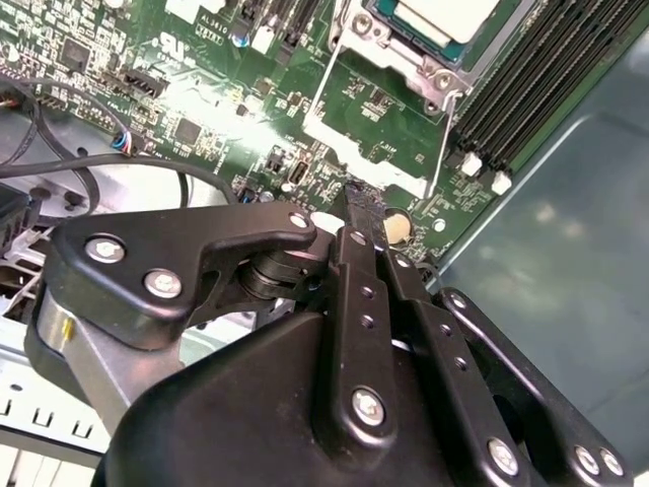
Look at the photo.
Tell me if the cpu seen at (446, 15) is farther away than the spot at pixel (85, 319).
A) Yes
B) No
A)
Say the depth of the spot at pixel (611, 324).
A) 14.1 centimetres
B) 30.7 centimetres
A)
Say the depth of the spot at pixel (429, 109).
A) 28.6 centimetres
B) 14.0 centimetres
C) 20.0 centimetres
C)
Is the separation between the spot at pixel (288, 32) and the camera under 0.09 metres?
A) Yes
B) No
B)
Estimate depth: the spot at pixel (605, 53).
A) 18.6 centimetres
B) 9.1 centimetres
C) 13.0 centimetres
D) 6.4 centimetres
A)
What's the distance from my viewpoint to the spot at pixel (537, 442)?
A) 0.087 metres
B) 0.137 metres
A)
